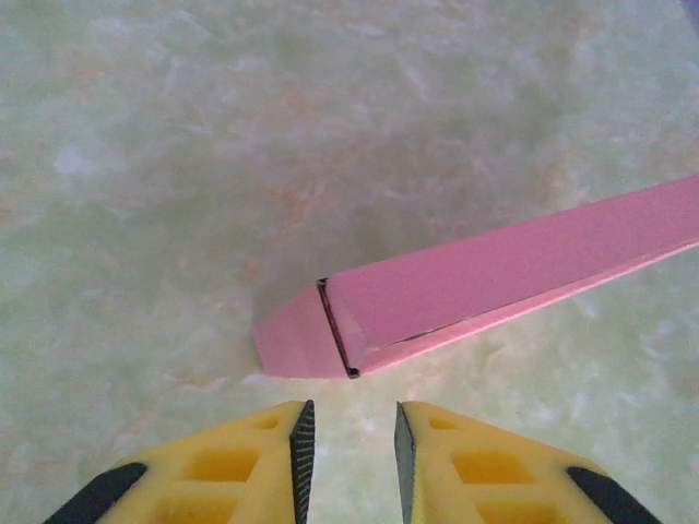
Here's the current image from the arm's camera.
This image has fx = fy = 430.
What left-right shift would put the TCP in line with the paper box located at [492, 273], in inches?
1.7 inches to the right
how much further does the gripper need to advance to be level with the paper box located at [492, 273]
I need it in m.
0.046 meters
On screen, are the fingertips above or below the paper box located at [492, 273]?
below
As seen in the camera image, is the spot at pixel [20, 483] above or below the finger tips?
below
